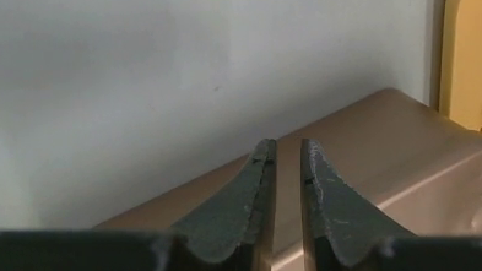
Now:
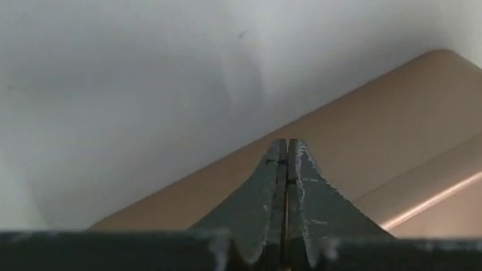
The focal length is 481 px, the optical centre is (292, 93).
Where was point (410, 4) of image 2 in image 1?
[351, 59]
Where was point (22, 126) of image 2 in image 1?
[25, 173]
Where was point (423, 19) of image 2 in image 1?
[362, 70]
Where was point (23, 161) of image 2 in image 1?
[23, 205]
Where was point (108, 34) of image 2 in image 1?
[108, 90]
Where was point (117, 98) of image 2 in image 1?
[110, 145]
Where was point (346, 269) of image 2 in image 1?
on the gripper
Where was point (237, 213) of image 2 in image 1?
on the gripper
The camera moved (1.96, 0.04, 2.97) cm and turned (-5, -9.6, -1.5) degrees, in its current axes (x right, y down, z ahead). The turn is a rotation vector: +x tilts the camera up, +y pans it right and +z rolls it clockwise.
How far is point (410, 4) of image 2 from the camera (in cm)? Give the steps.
Match in image 1: (351, 59)
Lens distortion: small
Corrected for the turn = (351, 59) rotated by (5, 9.6, 1.5) degrees = (438, 17)
Shift in x = 438 - 410 = 28 px
Pixels from centre = 438 - 292 = 146 px
Depth = (focal length × move right - pixels from centre × move ahead) / shift = (481 × 1.96 - 146 × 2.97) / 28 = (942.76 - 433.62) / 28 = 509.14 / 28 = 18.2 cm
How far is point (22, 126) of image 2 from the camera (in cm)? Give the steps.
Match in image 1: (25, 173)
Lens distortion: small
Corrected for the turn = (25, 173) rotated by (5, 9.6, 1.5) degrees = (123, 121)
Shift in x = 123 - 22 = 101 px
Pixels from centre = 123 - 292 = -169 px
Depth = (focal length × move right - pixels from centre × move ahead) / shift = (481 × 1.96 - (-169) × 2.97) / 101 = (942.76 - (-501.93)) / 101 = 1444.69 / 101 = 14.3 cm
